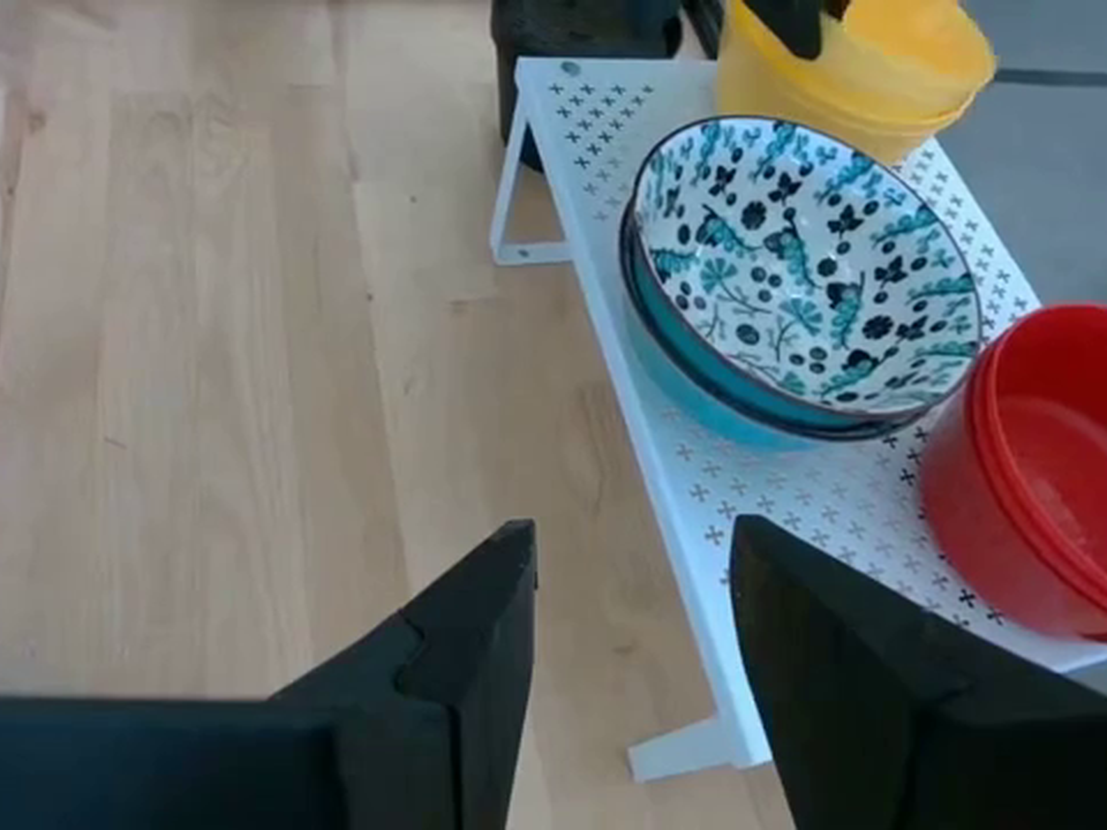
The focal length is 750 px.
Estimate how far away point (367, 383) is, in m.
0.406
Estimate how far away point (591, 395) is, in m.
0.432
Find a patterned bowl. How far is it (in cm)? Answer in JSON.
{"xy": [810, 298], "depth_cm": 28.7}
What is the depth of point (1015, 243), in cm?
191.8
